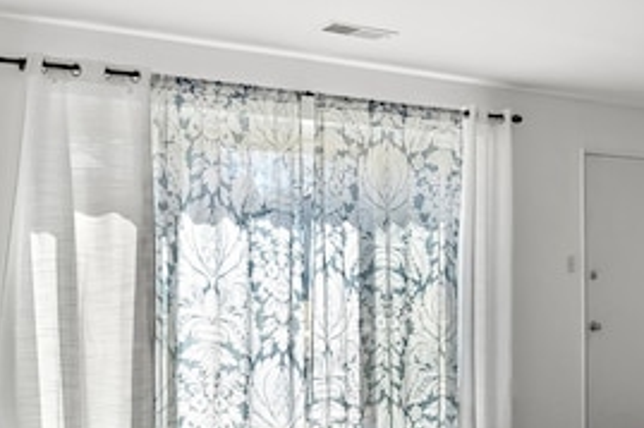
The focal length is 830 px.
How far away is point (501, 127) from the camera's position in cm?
521

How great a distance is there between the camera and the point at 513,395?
17.1ft

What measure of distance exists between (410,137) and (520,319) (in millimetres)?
1420

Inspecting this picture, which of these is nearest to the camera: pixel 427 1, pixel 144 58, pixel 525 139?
pixel 427 1

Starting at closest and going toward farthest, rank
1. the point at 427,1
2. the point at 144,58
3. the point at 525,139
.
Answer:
the point at 427,1, the point at 144,58, the point at 525,139

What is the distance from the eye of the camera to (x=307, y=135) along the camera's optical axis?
4.64 meters

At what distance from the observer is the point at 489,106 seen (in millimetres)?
5254

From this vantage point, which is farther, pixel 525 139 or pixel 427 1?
pixel 525 139

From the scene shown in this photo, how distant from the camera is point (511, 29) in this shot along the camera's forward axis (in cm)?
393

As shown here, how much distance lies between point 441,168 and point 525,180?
71 centimetres

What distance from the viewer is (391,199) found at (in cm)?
485

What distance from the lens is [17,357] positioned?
3.96 m

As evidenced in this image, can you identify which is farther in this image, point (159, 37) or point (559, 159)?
point (559, 159)

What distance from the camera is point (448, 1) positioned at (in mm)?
3542

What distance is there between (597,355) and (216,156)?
3.00 m

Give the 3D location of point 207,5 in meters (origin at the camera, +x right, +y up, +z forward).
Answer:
(-0.46, 0.88, 3.81)

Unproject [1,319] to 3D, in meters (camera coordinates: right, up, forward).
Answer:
(-1.38, -0.48, 3.97)

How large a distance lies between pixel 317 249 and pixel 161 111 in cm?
105

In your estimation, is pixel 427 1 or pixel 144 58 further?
pixel 144 58

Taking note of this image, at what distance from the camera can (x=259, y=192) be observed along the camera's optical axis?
14.7ft

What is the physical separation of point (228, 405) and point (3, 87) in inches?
70.8

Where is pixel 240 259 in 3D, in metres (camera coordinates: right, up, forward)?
(-0.40, -0.24, 4.42)

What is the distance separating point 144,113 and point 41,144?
1.58 ft
